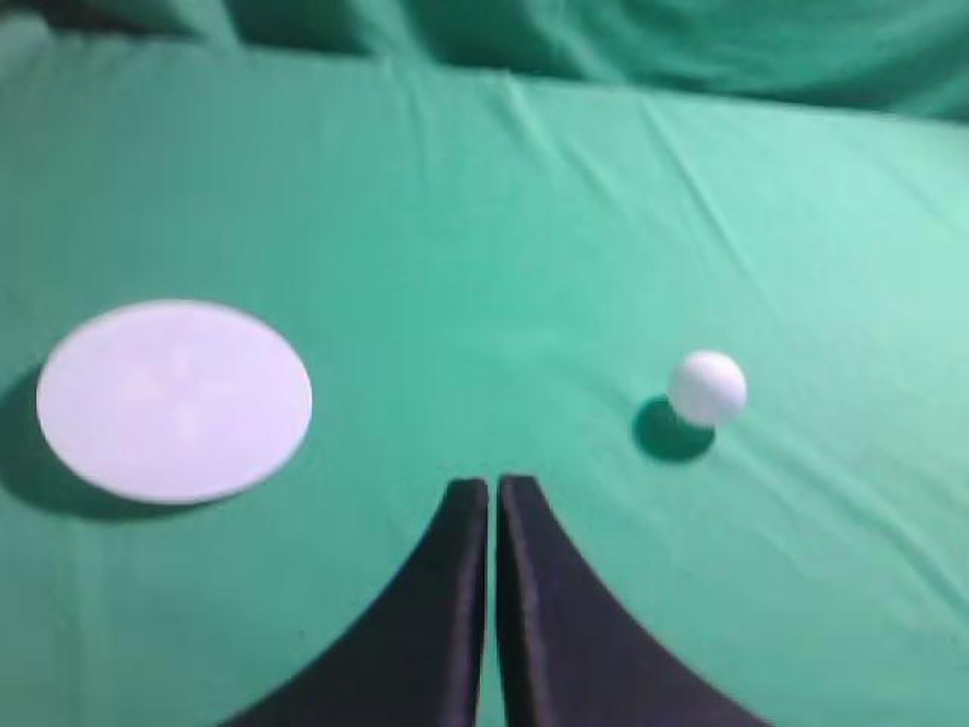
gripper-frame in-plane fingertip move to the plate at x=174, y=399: 15 centimeters left, 8 centimeters down.
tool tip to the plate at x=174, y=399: 27 centimeters.
